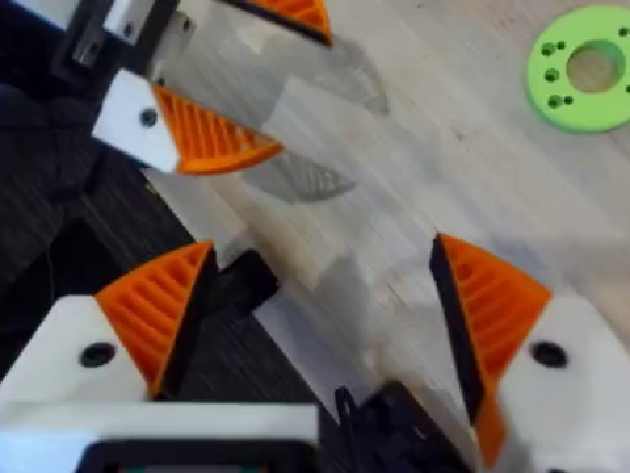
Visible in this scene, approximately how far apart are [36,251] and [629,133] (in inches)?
63.01

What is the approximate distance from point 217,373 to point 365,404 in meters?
0.963

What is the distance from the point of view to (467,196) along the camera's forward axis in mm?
390

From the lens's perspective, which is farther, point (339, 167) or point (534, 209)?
point (339, 167)

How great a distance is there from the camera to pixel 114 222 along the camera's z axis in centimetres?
141.4

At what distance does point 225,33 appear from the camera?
0.438 m

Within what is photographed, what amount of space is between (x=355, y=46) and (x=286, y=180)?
0.421 feet

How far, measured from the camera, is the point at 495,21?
0.378 metres

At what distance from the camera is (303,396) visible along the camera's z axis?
4.087ft

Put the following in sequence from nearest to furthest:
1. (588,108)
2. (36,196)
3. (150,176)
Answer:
(588,108), (150,176), (36,196)

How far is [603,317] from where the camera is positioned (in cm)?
37.0

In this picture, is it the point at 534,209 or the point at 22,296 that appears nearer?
the point at 534,209

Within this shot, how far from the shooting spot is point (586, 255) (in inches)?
14.61

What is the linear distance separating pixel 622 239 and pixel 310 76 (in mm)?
280

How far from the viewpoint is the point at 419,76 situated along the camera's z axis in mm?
395

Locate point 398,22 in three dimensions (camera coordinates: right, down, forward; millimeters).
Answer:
(69, -177, 397)

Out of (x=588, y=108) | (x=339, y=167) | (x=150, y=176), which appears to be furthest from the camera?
(x=150, y=176)

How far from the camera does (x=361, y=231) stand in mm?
414

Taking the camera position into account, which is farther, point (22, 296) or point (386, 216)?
point (22, 296)

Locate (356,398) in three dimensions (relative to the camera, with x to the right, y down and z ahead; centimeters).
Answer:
(3.6, 14.2, 42.2)

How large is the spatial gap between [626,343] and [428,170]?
199 mm

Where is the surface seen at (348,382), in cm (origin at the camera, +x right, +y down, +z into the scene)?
(2.9, 12.8, 42.3)
